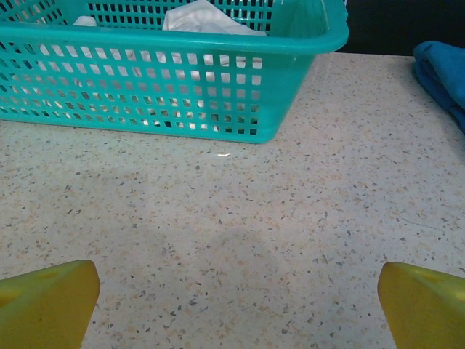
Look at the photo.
From the tips of the fingers, how far forward along the approach axis is the basket @ (218, 108)?
[A] 155 millimetres
[B] 85 millimetres
[C] 25 millimetres
[D] 47 millimetres
[A]
Is the tool tip left of the basket @ (218, 108)?
[A] No
[B] Yes
[A]
Teleop question: on the wrist feed, do I drive up or down to aim at the basket @ (218, 108)?
[A] down
[B] up
[B]
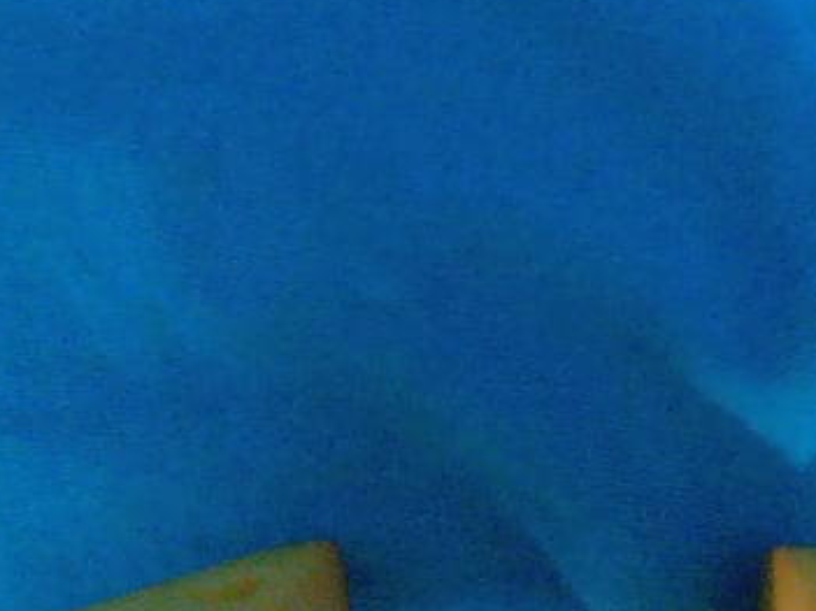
From the tips of the fingers, how far forward along the approach axis is the blue cloth @ (491, 170)? Report lengths in millimetres.
10 millimetres
Teleop question: on the wrist feed, do I drive up or down to aim at the blue cloth @ (491, 170)?
[A] down
[B] up
[B]
